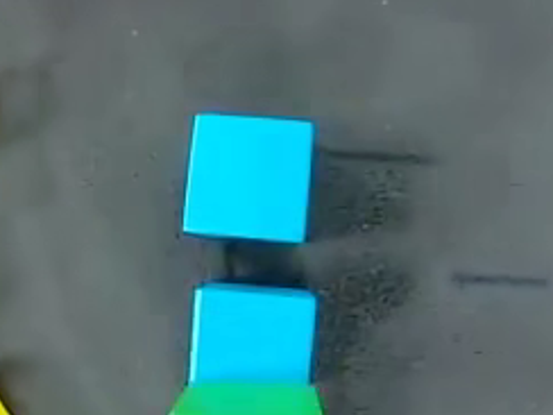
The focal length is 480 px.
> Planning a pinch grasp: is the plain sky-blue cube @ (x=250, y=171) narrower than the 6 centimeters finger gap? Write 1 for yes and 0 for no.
1
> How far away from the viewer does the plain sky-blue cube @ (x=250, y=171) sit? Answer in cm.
11.3
